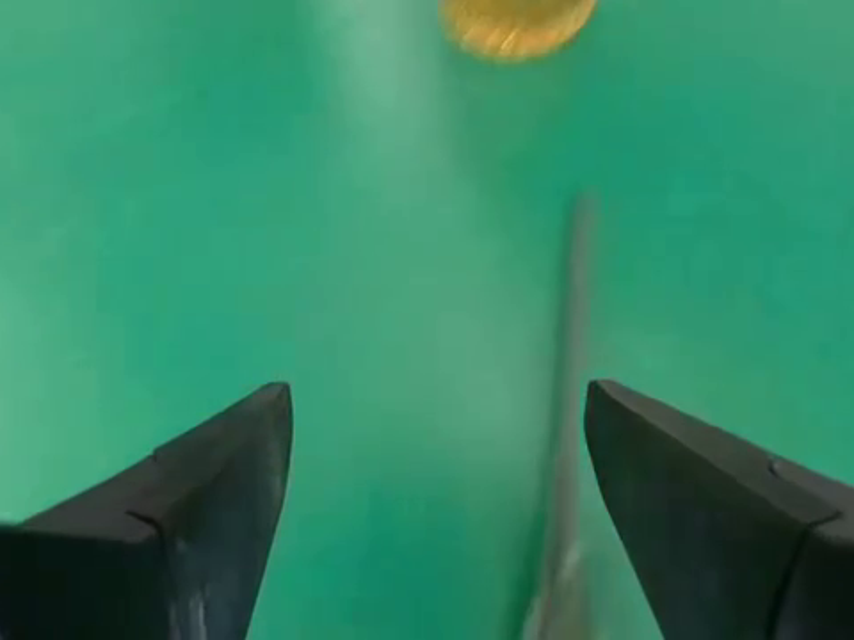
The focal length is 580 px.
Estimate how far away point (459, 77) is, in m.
0.223
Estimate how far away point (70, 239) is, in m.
0.214
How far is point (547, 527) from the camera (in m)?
0.172
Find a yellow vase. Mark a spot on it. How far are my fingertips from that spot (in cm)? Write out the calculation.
Where the fingertips would meet: pixel (432, 415), depth ~ 10.9 cm
Yellow vase: pixel (509, 29), depth ~ 21.6 cm
Ahead = object depth - fingertip depth = 21.6 - 10.9 = 10.7 cm
Right of the fingertips ~ 4.0 cm
Down from the fingertips ~ -12.7 cm
Total distance = sqrt(ahead**2 + right**2 + down**2) = sqrt(10.7**2 + 4.0**2 + (-12.7)**2) = 17.1 cm
